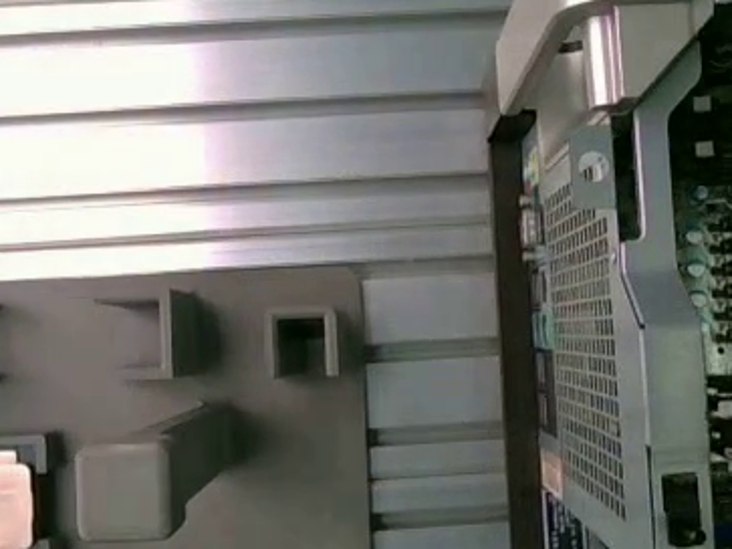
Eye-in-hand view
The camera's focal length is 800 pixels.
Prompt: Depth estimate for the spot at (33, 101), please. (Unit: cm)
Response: 39.2

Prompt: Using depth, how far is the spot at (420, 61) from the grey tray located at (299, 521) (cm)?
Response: 22.6

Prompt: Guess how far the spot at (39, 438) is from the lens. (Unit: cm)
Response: 36.2

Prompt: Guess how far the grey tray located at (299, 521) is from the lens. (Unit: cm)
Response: 37.0

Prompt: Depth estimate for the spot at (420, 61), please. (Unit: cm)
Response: 39.0

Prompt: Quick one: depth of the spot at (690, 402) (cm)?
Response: 20.9

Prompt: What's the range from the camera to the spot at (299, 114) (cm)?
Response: 39.1

